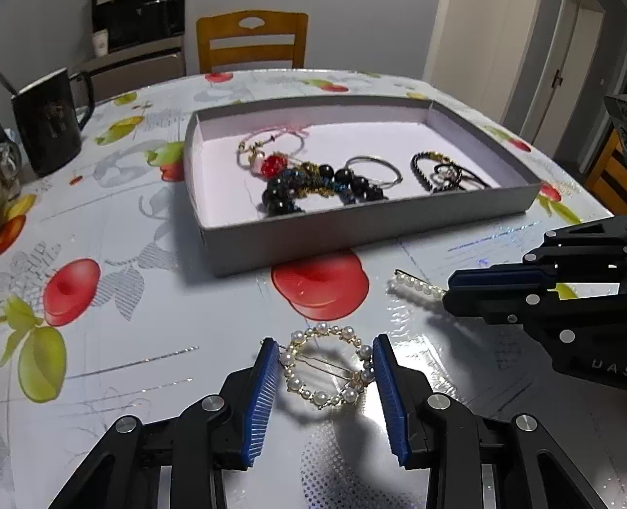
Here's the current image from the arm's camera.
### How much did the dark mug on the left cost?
I can't tell from the photo what the mug cost.

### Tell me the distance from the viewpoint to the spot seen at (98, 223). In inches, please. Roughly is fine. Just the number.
8

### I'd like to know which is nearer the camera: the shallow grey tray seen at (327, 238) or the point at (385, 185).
shallow grey tray seen at (327, 238)

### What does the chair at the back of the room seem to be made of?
Light brown wood

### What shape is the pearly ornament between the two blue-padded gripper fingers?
It is a round, open ring with a thin bar across the middle.

